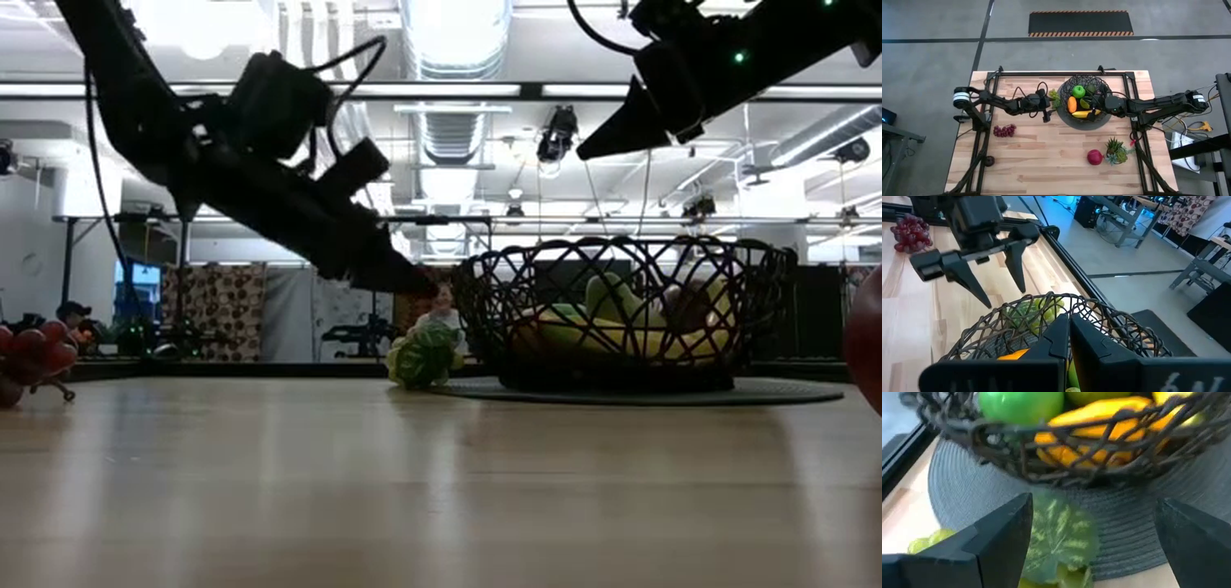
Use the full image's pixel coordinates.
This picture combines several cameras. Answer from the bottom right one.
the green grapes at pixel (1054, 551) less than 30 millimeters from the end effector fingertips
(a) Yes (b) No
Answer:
b
